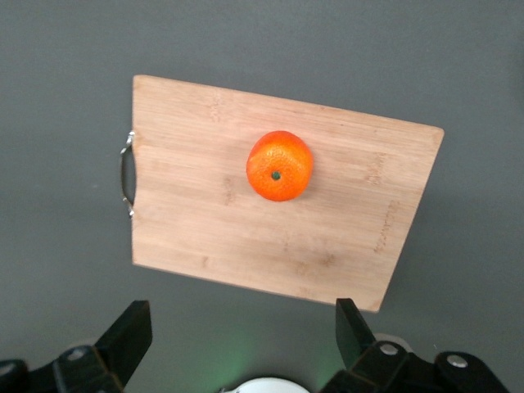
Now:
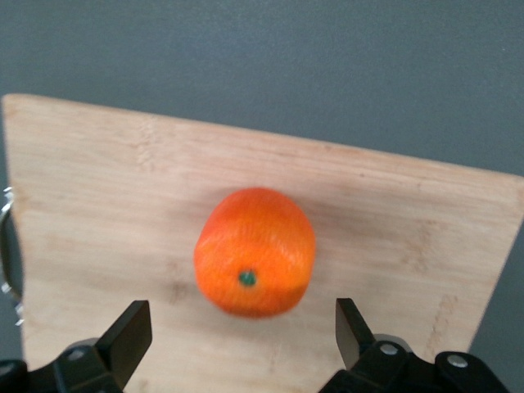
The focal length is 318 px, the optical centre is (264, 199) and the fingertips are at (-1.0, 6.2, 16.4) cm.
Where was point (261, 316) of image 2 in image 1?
[283, 198]
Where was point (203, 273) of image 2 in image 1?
[251, 174]
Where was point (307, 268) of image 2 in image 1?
[308, 172]
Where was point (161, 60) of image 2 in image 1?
[224, 55]
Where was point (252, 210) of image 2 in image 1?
[278, 139]
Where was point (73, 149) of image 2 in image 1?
[172, 108]
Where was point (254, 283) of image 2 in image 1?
[279, 178]
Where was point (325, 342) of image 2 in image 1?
[319, 232]
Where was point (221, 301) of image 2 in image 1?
[261, 189]
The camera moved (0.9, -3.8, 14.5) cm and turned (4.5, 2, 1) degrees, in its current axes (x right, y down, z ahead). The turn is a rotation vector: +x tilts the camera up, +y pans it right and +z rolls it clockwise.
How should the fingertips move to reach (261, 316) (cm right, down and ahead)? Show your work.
In image 1: (283, 198)
Lens distortion: small
Without the rotation = (283, 198) rotated by (-4.5, -2, -1) degrees = (272, 223)
Disparity in y = 223 - 316 = -93 px
Pixels from centre = 223 - 199 = 24 px
Depth = (focal length * move down - pixels from centre * move ahead) / disparity = (318 * (-3.8) - 24 * 14.5) / (-93) = (-1208.4 - 348) / (-93) = -1556.4 / (-93) = 16.7 cm
Right of the camera = (x - centre x) * depth / focal length = (261 - 264) * 16.7 / 318 = -0.2 cm
Down from the camera = (y - centre y) * depth / focal length = (316 - 199) * 16.7 / 318 = 6.1 cm
From the fingertips = (right, down, depth) - fingertips = (-0.2, 6.1, 16.7) - (-1.0, 6.2, 16.4) = (0.8, -0.1, 0.3) cm
Between the fingers? yes
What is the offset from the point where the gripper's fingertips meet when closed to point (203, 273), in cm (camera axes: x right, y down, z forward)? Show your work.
In image 1: (251, 174)
Lens distortion: small
Without the rotation = (251, 174) rotated by (-4.5, -2, -1) degrees = (240, 199)
Disparity in y = 199 - 273 = -74 px
Pixels from centre = 199 - 199 = 0 px
Depth = (focal length * move down - pixels from centre * move ahead) / disparity = (318 * (-3.8) - 0 * 14.5) / (-74) = (-1208.4 - 0) / (-74) = -1208.4 / (-74) = 16.3 cm
Right of the camera = (x - centre x) * depth / focal length = (203 - 264) * 16.3 / 318 = -3.1 cm
Down from the camera = (y - centre y) * depth / focal length = (273 - 199) * 16.3 / 318 = 3.8 cm
From the fingertips = (right, down, depth) - fingertips = (-3.1, 3.8, 16.3) - (-1.0, 6.2, 16.4) = (-2.1, -2.4, -0.1) cm
Between the fingers? no
